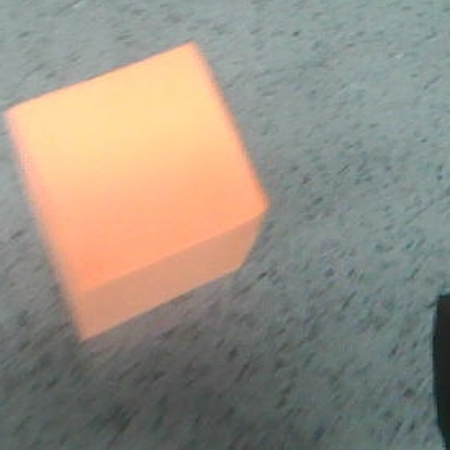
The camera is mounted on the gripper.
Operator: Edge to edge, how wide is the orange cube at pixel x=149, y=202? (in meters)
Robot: 0.063m
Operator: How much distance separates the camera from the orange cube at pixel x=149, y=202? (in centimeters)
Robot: 22.0cm
